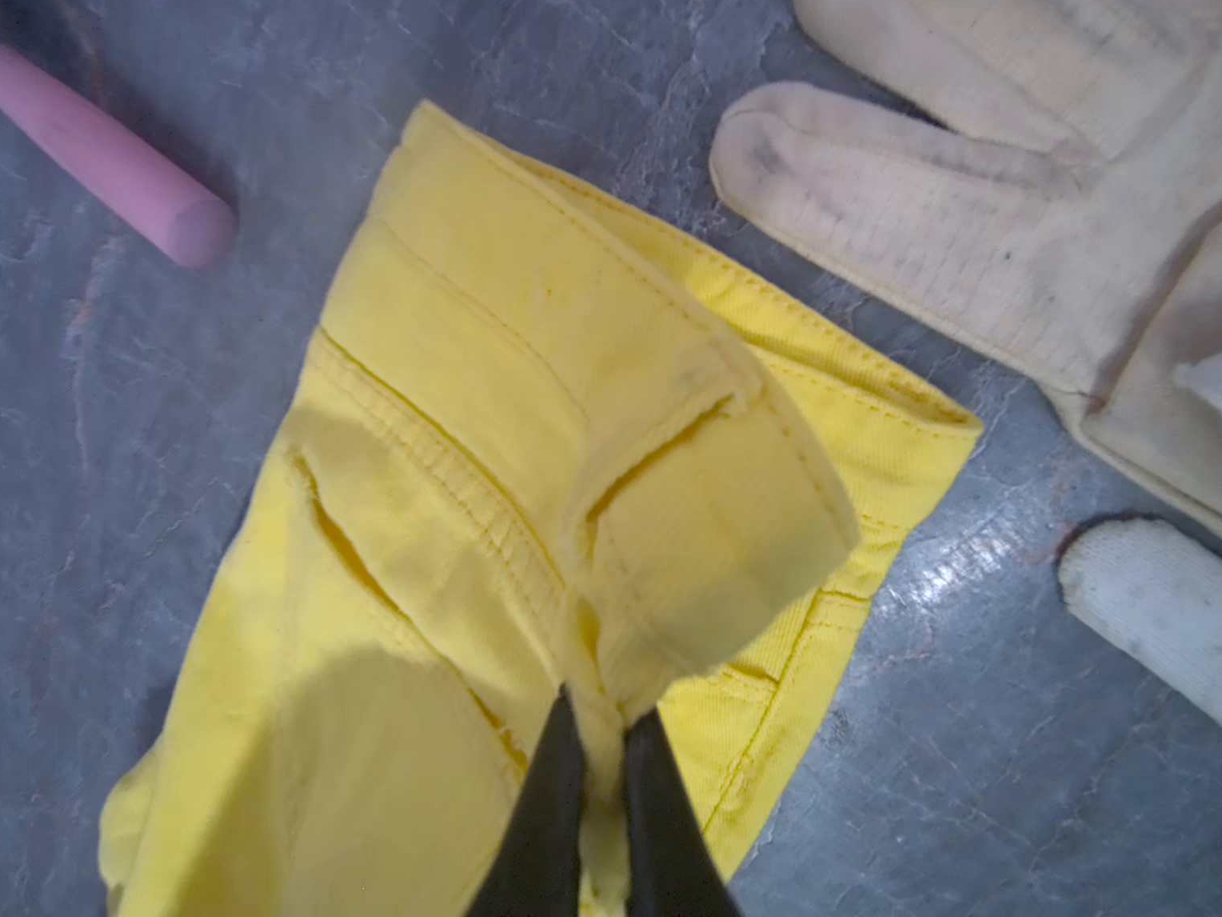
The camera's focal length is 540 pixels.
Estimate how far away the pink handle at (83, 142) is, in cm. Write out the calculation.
True size ≈ 2.2 cm
Edge pixels: (63, 168), (106, 114)
Apparent size = √((106 - 63)² + (168 - 114)²) = 69 px
Distance = focal length × true size / apparent size = 540 × 2.2 / 69 = 17.2 cm
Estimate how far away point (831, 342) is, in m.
0.141
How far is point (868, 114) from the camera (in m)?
0.133
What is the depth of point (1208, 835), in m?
0.158
